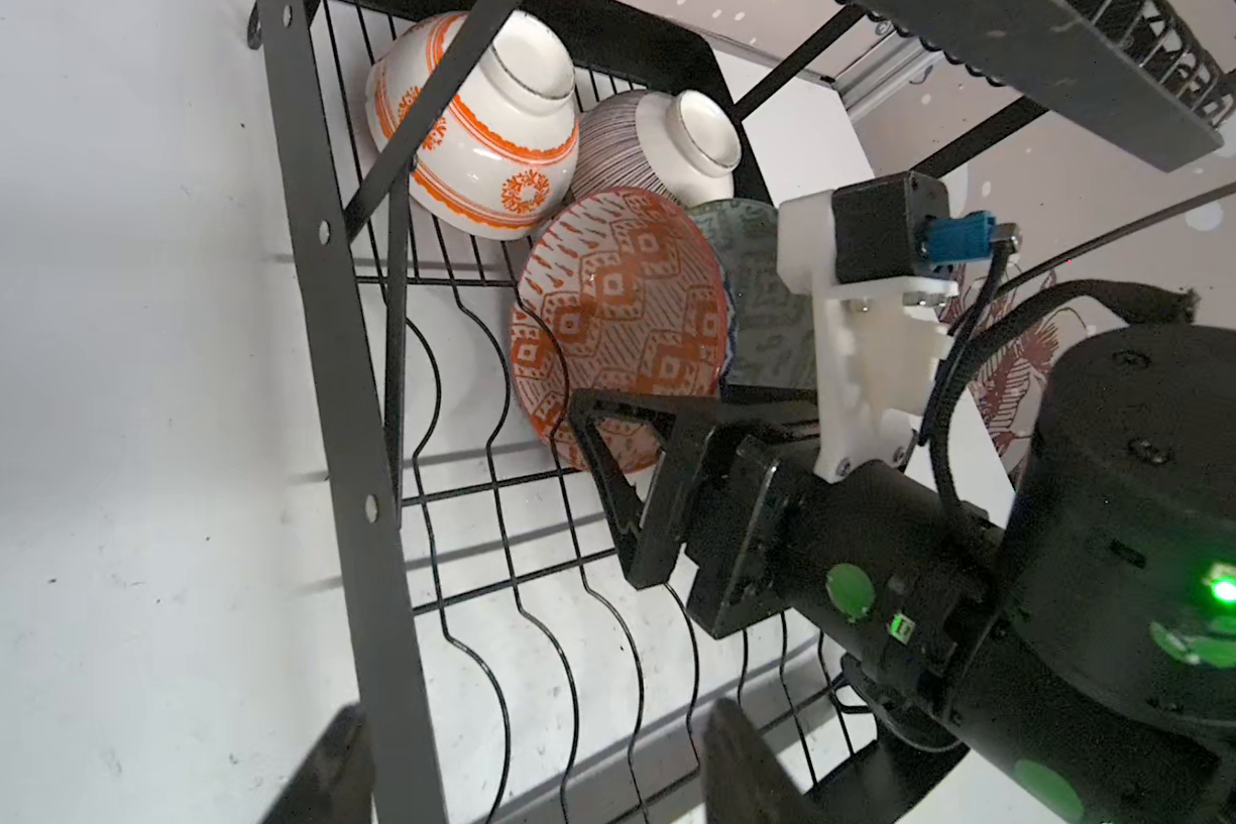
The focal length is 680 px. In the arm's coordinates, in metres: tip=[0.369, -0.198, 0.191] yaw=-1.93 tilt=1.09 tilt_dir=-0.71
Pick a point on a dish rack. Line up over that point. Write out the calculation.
Dish rack: at (494, 614)
Spot straight below the gripper: (230, 753)
Error right in the picture: about 0.097 m
Error up in the picture: about 0.048 m
Picture right, in the arm's axes = (cos(yaw), sin(yaw)) = (cos(-1.93), sin(-1.93)) = (-0.352, -0.936)
Picture up, in the arm's axes = (-sin(yaw), cos(yaw)) = (0.936, -0.352)
Move = error right * picture right + error up * picture up = 0.097 * (-0.352, -0.936) + 0.048 * (0.936, -0.352) = (0.011, -0.108) m
Target = tip + move = (0.369, -0.198) + (0.011, -0.108) = (0.380, -0.306) m
Length of the move = sqrt(0.011^2 + (-0.108)^2) = 0.109 m
Lined up already (within 0.02 m)? 0.109 >= 0.02, so no
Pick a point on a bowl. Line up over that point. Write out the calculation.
Bowl: at (623, 299)
Spot straight below the gripper: (230, 753)
Error right in the picture: about 0.133 m
Error up in the picture: about 0.179 m
Picture right, in the arm's axes = (cos(yaw), sin(yaw)) = (cos(-1.93), sin(-1.93)) = (-0.352, -0.936)
Picture up, in the arm's axes = (-sin(yaw), cos(yaw)) = (0.936, -0.352)
Move = error right * picture right + error up * picture up = 0.133 * (-0.352, -0.936) + 0.179 * (0.936, -0.352) = (0.121, -0.187) m
Target = tip + move = (0.369, -0.198) + (0.121, -0.187) = (0.490, -0.385) m
Length of the move = sqrt(0.121^2 + (-0.187)^2) = 0.223 m
Lined up already (within 0.02 m)? 0.223 >= 0.02, so no
